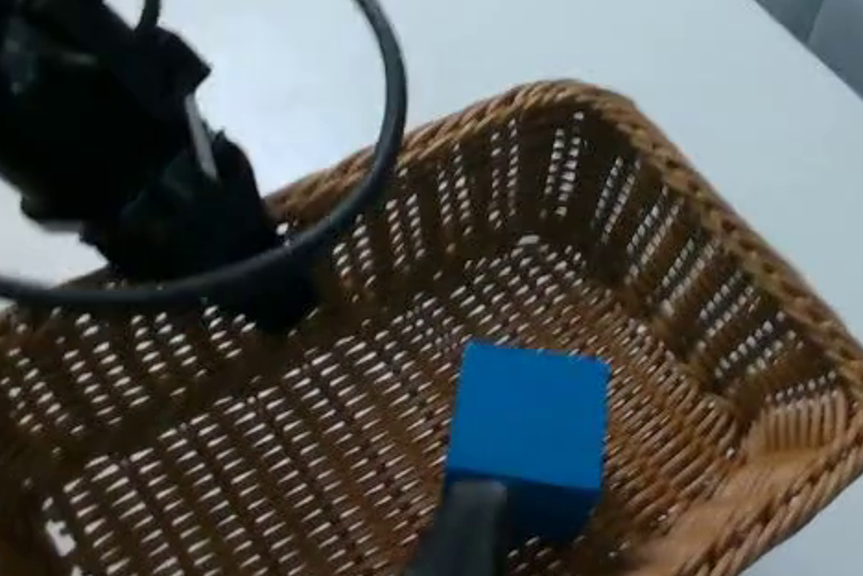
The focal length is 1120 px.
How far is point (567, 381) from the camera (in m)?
0.388
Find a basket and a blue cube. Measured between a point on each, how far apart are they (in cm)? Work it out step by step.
Basket: at (196, 493), depth ≈ 45.9 cm
Blue cube: at (533, 407), depth ≈ 38.0 cm
Gap across the image ≈ 14.5 cm
Depth gap = 45.9 - 38.0 = 7.9 cm
Distance = √(gap across the image² + depth gap²) = √(14.5² + 7.9²) = 16.5 cm
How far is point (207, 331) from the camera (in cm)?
46.2
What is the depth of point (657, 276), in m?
0.502
